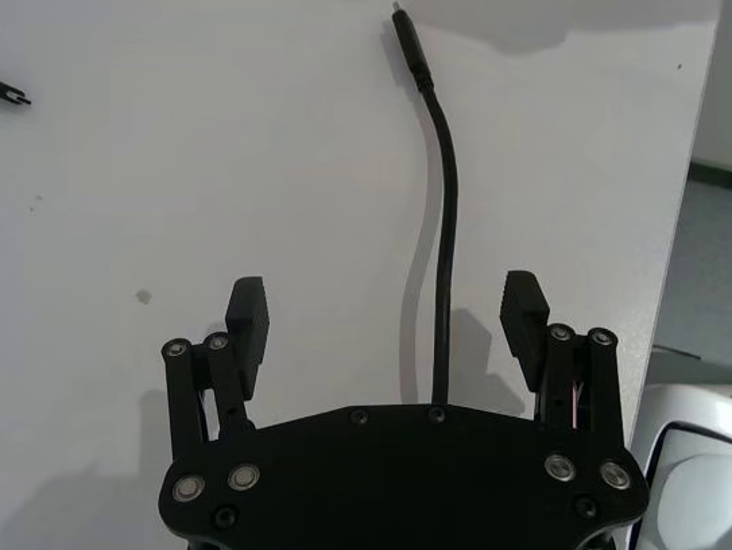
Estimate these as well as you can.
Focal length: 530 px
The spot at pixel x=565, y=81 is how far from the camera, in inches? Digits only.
9.3
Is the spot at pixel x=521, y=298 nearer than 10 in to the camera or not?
Yes.
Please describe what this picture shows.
The picture shows a black two-fingered gripper with its fingers open above a pale table, on which a black cable with a plug at its end is lying.
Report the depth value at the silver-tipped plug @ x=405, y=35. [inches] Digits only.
9.5
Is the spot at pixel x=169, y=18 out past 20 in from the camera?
No.
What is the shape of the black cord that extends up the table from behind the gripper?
The cord is long and thin, with a gentle curve along its length.
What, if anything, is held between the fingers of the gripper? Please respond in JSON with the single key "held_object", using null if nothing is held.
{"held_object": null}
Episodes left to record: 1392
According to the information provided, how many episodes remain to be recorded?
There are 1392 episodes left to record.
